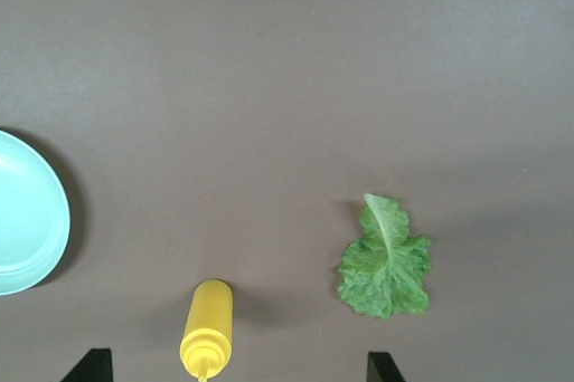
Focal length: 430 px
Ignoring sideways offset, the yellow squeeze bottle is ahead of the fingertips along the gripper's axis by 21.8 cm.
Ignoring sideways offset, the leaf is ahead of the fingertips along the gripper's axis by 33.8 cm.
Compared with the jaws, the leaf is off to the right.
